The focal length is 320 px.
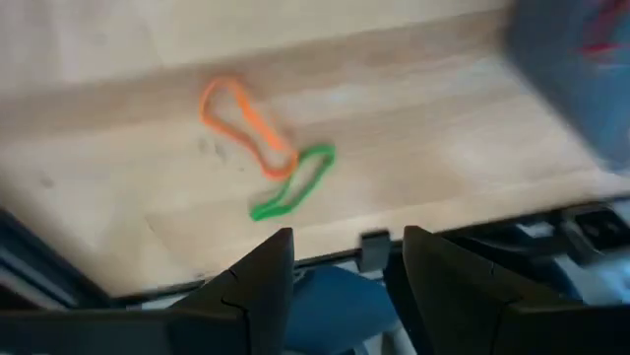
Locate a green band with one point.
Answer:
(293, 182)

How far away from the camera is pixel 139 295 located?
29.2 centimetres

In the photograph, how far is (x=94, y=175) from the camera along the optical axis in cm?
19.7

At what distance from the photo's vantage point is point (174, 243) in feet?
0.84

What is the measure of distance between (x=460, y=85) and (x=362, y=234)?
147mm

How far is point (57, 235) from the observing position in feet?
0.75

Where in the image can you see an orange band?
(246,117)

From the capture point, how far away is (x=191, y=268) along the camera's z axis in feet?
0.93

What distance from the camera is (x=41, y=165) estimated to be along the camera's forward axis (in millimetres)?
187

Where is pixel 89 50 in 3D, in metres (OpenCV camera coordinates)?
(-0.107, -0.061, 0.148)

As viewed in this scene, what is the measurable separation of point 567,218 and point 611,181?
4.8 centimetres

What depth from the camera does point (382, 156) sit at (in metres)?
0.22

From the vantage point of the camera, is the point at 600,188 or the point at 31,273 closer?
the point at 31,273

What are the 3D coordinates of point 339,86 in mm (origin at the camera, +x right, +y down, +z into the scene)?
(12, -53, 179)

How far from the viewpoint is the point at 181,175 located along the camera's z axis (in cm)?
20.7

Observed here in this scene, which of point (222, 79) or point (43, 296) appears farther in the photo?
point (43, 296)

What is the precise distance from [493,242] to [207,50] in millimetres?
284

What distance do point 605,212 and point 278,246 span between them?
0.34 m

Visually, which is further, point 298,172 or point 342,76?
point 298,172
